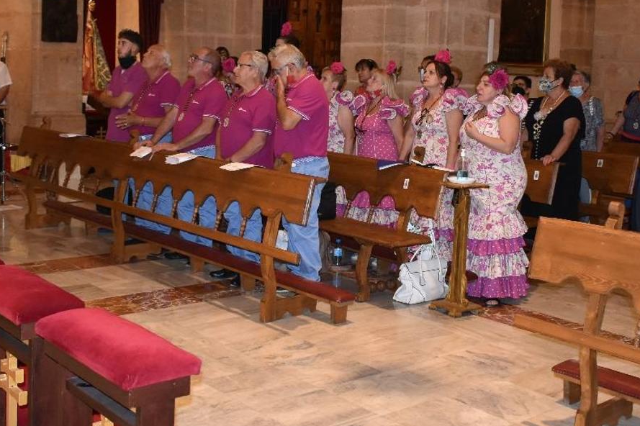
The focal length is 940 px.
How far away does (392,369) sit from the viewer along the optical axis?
4987mm

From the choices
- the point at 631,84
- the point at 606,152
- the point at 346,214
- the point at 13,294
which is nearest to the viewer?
the point at 13,294

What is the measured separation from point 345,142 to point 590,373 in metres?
3.97

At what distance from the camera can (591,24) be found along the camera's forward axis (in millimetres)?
18176

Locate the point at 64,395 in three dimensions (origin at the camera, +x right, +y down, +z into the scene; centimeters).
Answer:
(-71, 51, 261)

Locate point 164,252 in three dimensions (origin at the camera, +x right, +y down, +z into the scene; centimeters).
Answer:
(-126, 32, 757)

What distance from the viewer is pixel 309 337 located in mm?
5515

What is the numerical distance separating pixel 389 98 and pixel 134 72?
2264mm

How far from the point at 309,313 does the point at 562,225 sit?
2.26 meters

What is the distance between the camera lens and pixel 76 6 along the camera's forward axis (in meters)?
11.7

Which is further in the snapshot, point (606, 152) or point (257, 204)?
point (606, 152)

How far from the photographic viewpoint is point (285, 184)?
5.72 metres

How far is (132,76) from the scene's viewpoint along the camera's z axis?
8.18 metres

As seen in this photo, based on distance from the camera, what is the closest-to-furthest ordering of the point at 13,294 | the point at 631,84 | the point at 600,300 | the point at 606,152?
the point at 13,294 → the point at 600,300 → the point at 606,152 → the point at 631,84

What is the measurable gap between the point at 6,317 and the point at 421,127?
179 inches

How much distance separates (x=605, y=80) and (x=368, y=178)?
7.08m

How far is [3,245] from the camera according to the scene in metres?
7.69

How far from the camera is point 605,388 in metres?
4.17

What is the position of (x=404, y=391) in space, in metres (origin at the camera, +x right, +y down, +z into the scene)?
(0.42, 0.89, 4.68)

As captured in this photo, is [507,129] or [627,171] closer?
[507,129]

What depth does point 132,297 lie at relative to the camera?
6213 millimetres

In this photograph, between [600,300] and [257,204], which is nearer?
[600,300]

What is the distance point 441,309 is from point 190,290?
1.72 meters
